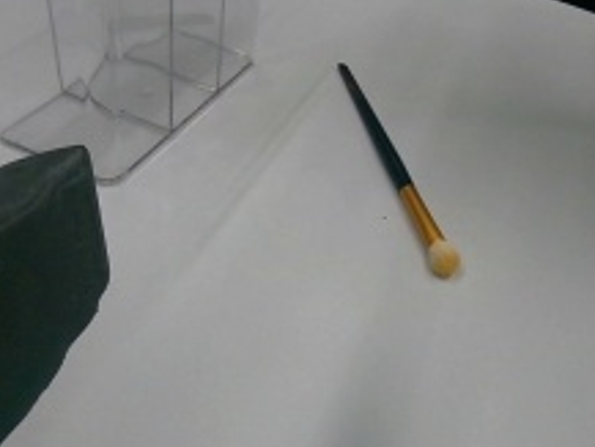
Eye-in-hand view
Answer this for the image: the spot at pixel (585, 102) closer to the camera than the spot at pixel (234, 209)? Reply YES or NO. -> NO.
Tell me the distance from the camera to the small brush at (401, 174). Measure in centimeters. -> Roughly 26.8 cm.
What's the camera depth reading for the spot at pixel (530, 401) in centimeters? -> Roughly 20.0 cm.
